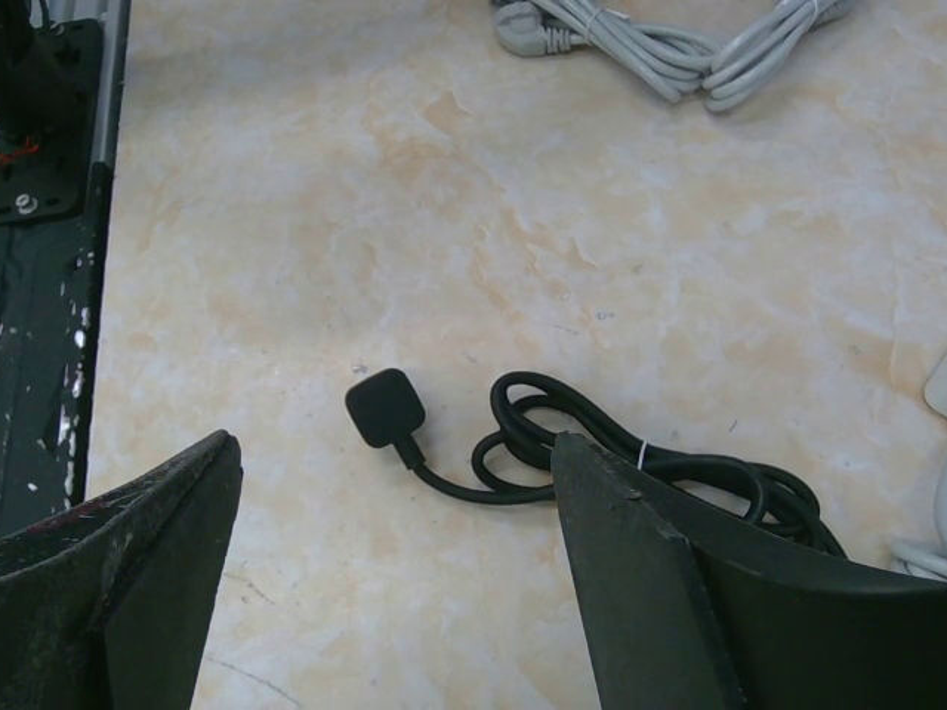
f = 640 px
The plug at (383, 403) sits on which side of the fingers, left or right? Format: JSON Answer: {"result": "left"}
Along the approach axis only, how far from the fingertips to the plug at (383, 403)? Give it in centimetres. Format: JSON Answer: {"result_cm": 11.3}
